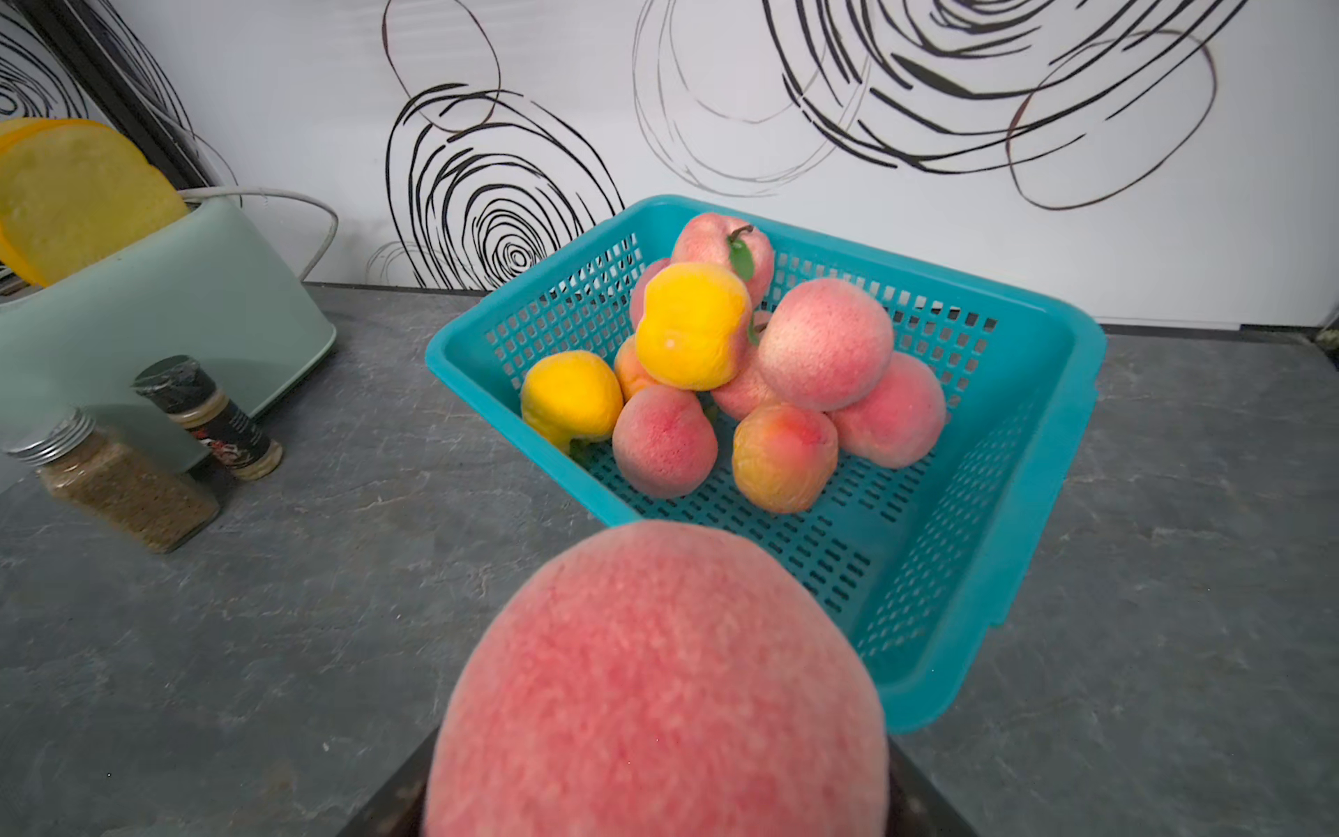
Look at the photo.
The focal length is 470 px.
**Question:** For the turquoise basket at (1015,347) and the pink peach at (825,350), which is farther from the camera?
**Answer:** The turquoise basket

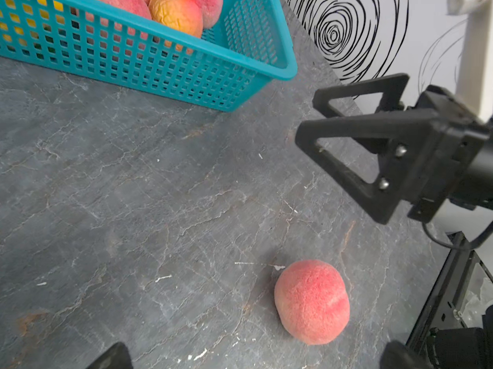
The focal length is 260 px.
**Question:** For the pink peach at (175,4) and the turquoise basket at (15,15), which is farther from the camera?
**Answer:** The pink peach

